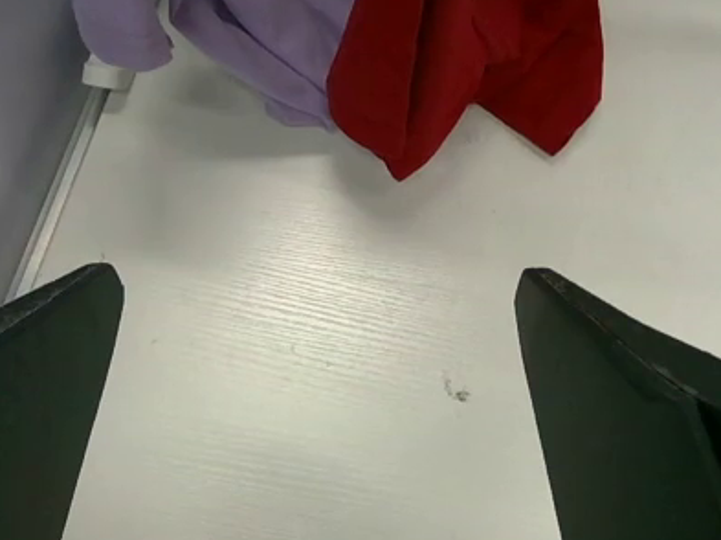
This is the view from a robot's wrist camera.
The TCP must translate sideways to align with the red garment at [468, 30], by 7.3 cm to the right.
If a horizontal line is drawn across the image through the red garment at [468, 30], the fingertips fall below it.
